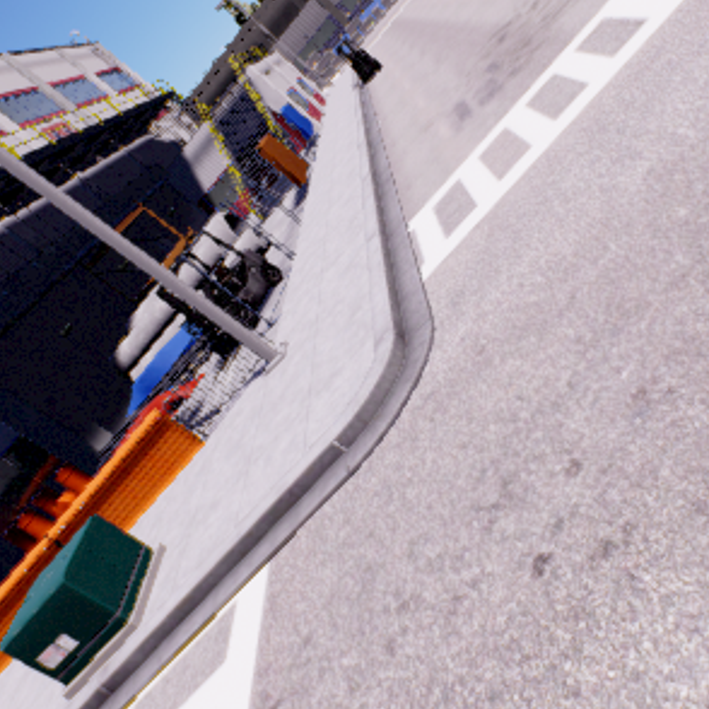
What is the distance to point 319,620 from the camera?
6612 millimetres

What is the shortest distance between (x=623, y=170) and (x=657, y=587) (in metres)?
4.51

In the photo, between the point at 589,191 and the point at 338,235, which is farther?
the point at 338,235

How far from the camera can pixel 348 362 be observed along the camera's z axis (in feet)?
31.3

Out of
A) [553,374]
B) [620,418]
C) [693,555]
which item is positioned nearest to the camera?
[693,555]

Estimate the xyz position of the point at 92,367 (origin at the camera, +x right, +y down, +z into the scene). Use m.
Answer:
(-8.40, 0.33, 25.69)

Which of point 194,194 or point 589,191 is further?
point 194,194

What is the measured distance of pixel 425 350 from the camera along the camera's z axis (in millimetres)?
8260

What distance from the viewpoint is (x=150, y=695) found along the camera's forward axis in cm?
880

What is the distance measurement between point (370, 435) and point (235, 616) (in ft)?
7.57

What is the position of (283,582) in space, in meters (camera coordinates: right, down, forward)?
(-0.66, 2.18, 7.73)

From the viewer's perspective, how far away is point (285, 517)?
28.1 feet

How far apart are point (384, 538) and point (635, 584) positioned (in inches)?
112

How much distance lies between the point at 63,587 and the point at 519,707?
704 centimetres

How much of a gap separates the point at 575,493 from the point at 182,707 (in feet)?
16.4

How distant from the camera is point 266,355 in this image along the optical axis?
1280 cm

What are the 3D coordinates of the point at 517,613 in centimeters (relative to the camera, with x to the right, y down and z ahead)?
(97, 150, 460)

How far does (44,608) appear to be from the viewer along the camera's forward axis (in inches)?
385

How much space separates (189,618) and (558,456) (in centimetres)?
555

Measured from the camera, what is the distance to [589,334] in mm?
5820

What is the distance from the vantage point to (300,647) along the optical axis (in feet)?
21.7

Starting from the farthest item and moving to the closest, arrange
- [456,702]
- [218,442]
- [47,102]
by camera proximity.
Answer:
[47,102], [218,442], [456,702]

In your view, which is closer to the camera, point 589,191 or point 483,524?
point 483,524
